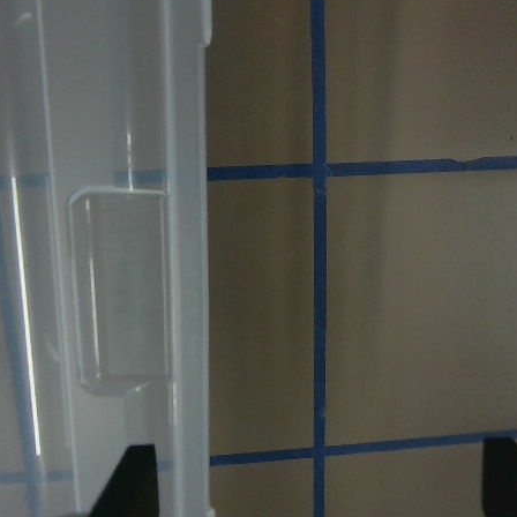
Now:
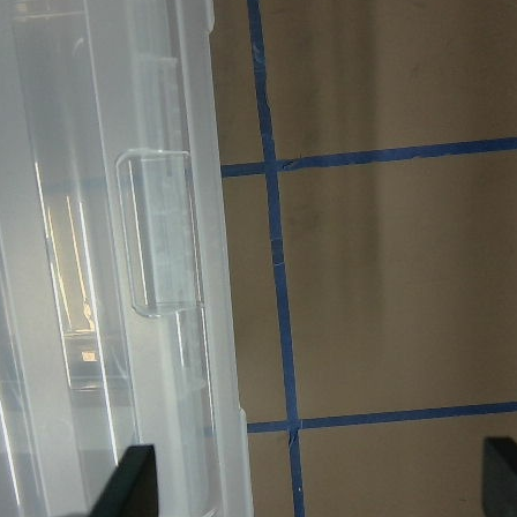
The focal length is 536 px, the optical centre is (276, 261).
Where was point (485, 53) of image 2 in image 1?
[238, 68]
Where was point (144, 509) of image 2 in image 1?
on the gripper
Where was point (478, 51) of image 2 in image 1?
[230, 65]
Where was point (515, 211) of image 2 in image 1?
[276, 246]
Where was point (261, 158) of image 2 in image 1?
out of view
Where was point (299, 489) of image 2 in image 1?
out of view
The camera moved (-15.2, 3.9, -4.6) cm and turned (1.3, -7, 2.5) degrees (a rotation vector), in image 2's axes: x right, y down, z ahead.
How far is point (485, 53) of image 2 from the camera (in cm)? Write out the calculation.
Same point in image 1: (238, 68)
Lens distortion: small
With the camera's turn undone = (238, 68) rotated by (-1.3, 7, -2.5) degrees = (296, 82)
Shift in x = 296 - 485 = -189 px
Pixels from centre = 296 - 276 = 20 px
Depth = (focal length * move right - pixels from centre * move ahead) / shift = (536 * (-15.2) - 20 * (-4.6)) / (-189) = (-8147.2 - (-92)) / (-189) = -8055.2 / (-189) = 42.6 cm
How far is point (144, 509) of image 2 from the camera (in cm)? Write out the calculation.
Same point in image 1: it moves with the camera, so can't triangulate
Depth ~ 13.2 cm
